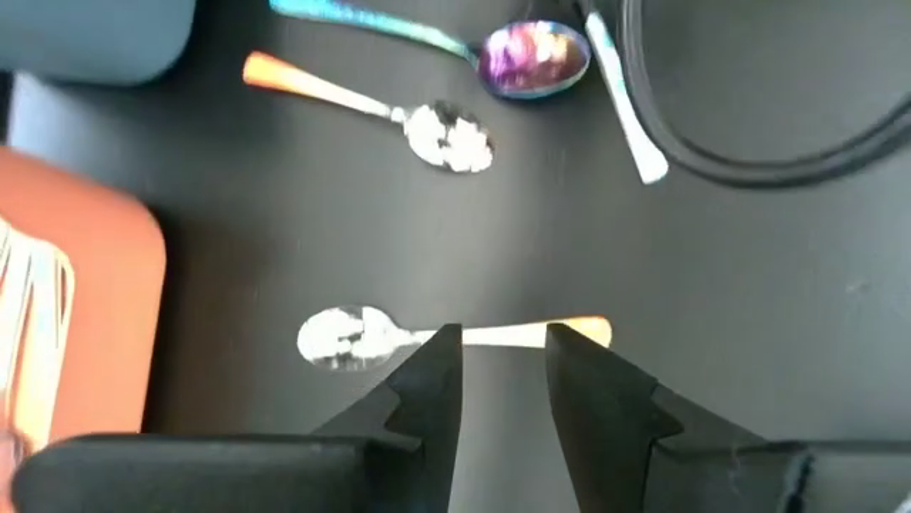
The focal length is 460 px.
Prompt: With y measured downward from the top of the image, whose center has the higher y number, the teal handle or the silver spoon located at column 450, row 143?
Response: The silver spoon.

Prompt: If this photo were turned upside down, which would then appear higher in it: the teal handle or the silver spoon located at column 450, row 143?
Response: The silver spoon.

